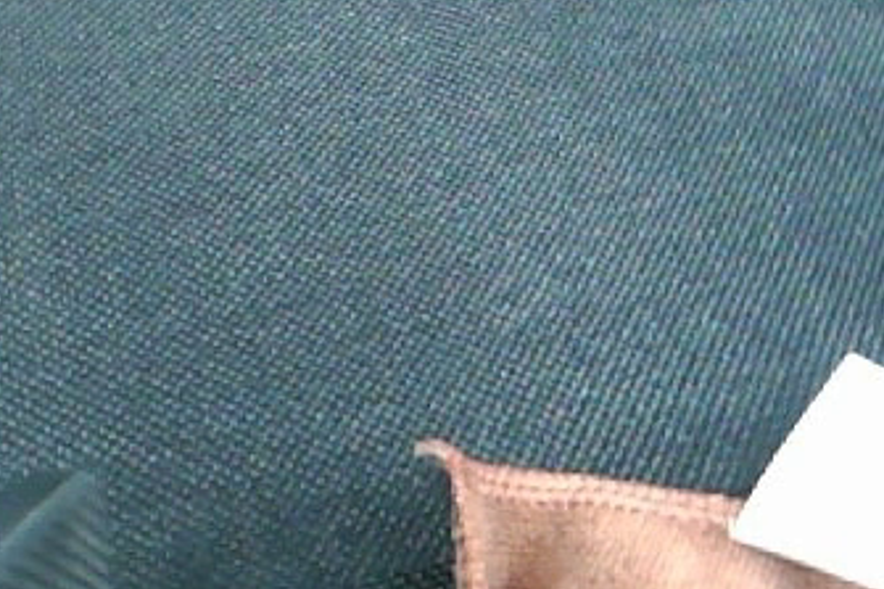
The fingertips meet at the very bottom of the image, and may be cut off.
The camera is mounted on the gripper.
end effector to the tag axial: 6.3 cm
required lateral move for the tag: Right
